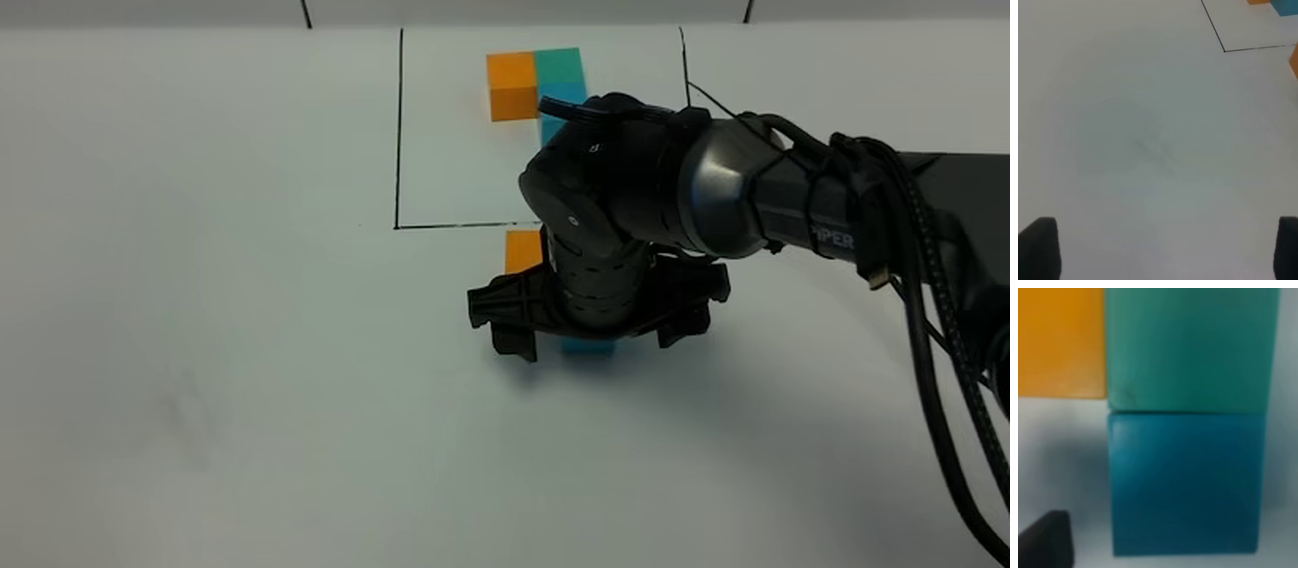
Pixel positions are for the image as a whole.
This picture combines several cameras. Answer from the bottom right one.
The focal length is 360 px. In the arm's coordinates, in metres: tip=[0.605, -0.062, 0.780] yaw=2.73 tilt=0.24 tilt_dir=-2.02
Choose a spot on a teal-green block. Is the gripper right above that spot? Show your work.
Teal-green block: pixel (1192, 348)
Spot straight below the gripper: (1188, 523)
Error right in the picture ≈ -0.001 m
Error up in the picture ≈ 0.055 m
Picture right, in the arm's axes = (cos(yaw), sin(yaw)) = (cos(2.73), sin(2.73)) = (-0.916, 0.400)
Picture up, in the arm's axes = (-sin(yaw), cos(yaw)) = (-0.400, -0.916)
Move = error right · picture right + error up · picture up = -0.001 · (-0.916, 0.400) + 0.055 · (-0.400, -0.916) = (-0.021, -0.051) m
Goal = tip + move = (0.605, -0.062) + (-0.021, -0.051) = (0.584, -0.113) m
Distance to move = √((-0.021)² + (-0.051)²) = 0.055 m
Lined up (within 0.02 m)? 0.055 ≥ 0.02, so no
